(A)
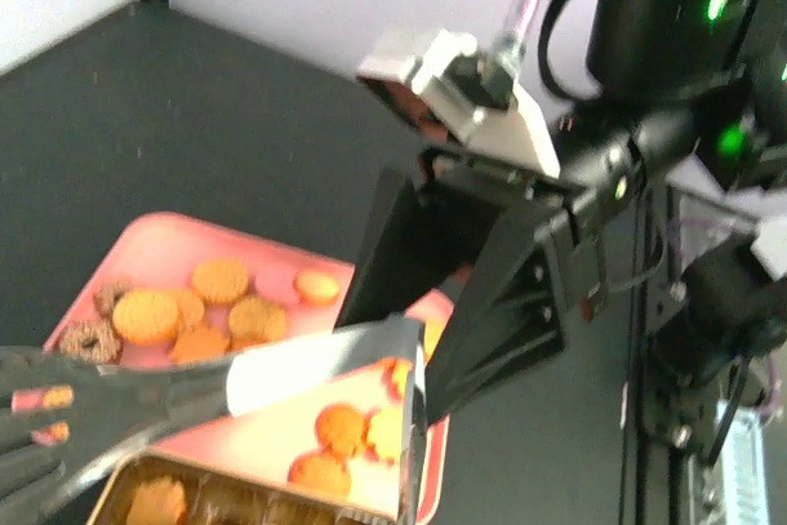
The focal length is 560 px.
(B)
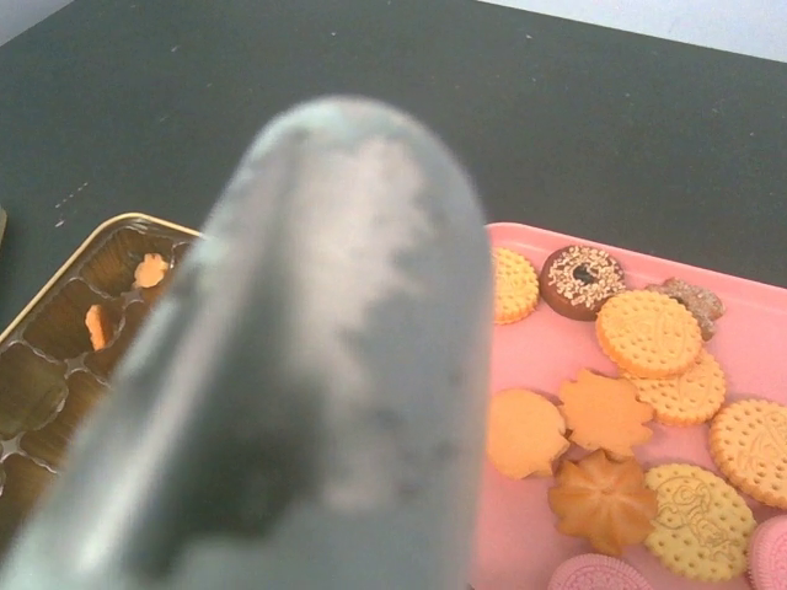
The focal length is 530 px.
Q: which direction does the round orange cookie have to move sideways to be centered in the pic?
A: left
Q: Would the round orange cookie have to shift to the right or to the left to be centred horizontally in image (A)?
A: right
